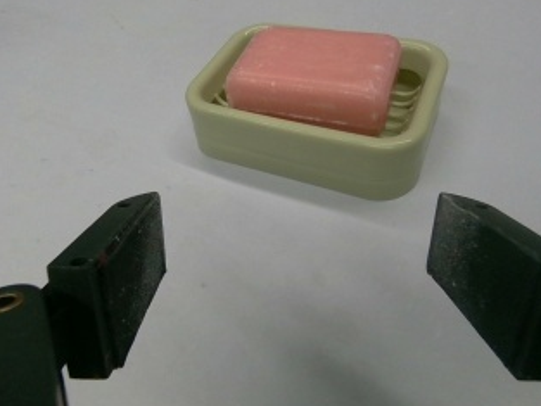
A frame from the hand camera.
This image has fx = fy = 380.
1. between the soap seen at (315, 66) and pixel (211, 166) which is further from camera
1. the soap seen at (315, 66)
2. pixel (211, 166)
2. pixel (211, 166)
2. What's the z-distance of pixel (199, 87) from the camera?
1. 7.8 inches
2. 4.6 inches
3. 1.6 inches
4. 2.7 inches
1. 7.8 inches
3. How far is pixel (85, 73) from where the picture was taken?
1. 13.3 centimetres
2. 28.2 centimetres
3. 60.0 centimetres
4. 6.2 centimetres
2. 28.2 centimetres
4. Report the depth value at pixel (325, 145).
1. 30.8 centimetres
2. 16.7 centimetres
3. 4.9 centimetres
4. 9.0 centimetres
2. 16.7 centimetres
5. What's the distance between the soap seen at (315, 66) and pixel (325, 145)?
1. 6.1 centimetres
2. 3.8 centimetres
2. 3.8 centimetres
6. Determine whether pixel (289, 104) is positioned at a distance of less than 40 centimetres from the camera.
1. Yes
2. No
1. Yes
